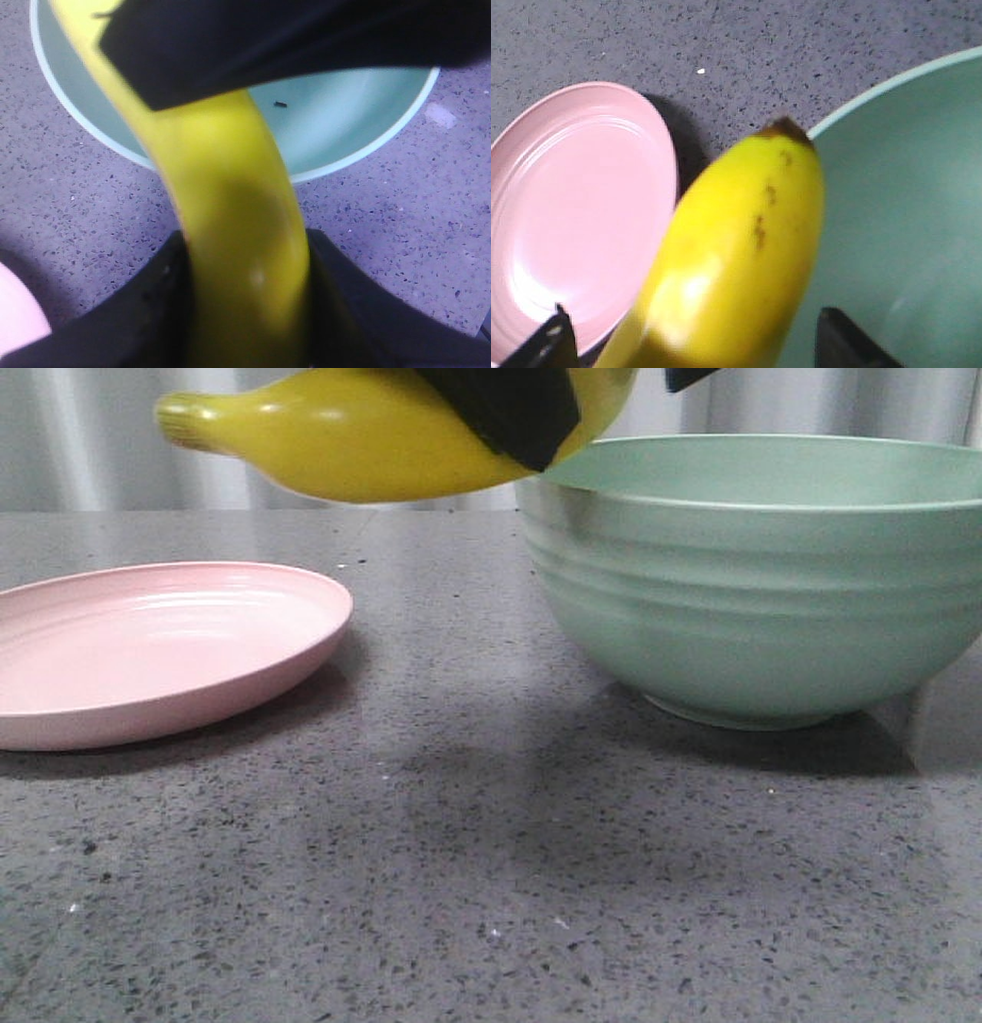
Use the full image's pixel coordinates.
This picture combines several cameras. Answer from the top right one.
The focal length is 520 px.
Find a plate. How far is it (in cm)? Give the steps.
Pixel: (569, 218)
Opposite edges: (493, 365), (622, 85)
Size in the image = sqrt((622 - 493)^2 + (365 - 85)^2) = 308 px
Physical size ≈ 19.7 cm
Distance = focal length * physical size / size in the image = 520 * 19.7 / 308 = 33.3 cm
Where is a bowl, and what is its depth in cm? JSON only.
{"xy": [919, 229], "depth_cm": 21.4}
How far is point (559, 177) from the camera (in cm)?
38.1
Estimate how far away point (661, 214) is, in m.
0.315
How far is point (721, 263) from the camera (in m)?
0.106
